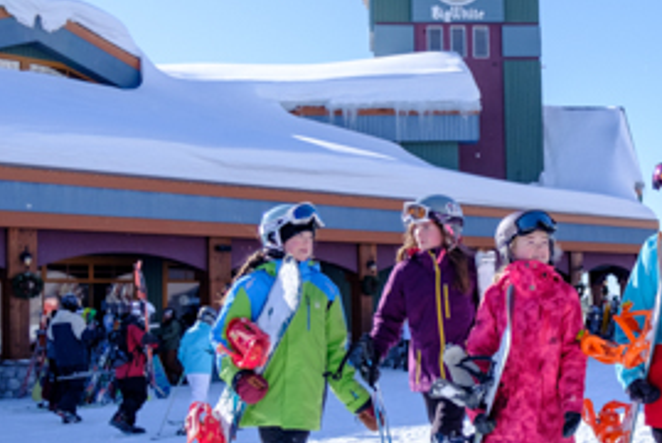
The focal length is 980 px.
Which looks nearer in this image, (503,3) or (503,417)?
(503,417)

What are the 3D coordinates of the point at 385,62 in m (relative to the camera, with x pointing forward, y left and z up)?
(27.74, -1.55, 4.49)

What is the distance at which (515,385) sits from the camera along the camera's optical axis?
12.6 ft

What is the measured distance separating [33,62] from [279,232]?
19.7 meters

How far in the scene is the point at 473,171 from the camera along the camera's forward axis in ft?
94.0

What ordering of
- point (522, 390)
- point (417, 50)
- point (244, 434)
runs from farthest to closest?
point (417, 50) → point (244, 434) → point (522, 390)

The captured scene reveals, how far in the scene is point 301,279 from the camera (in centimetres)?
451

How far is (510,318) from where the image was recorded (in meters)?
3.92

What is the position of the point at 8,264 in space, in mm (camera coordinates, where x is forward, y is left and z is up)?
(15073, 4747, -633)

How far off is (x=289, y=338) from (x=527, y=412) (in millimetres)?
1154

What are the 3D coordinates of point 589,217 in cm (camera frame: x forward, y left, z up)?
(2398, -642, 9)

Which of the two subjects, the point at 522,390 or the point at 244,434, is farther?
the point at 244,434

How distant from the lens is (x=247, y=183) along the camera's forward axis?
17.7 metres

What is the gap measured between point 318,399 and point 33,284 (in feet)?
37.2

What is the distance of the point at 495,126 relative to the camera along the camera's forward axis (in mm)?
29243

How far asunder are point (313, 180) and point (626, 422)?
14558 mm

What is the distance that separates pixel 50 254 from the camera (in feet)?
51.2

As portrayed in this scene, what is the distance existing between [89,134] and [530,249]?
47.5ft

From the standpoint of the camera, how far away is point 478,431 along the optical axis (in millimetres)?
3824

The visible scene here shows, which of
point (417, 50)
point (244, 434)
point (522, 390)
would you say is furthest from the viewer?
point (417, 50)

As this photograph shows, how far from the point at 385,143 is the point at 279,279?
809 inches

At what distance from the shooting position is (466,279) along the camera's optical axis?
4.84m

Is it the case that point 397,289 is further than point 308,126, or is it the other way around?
point 308,126
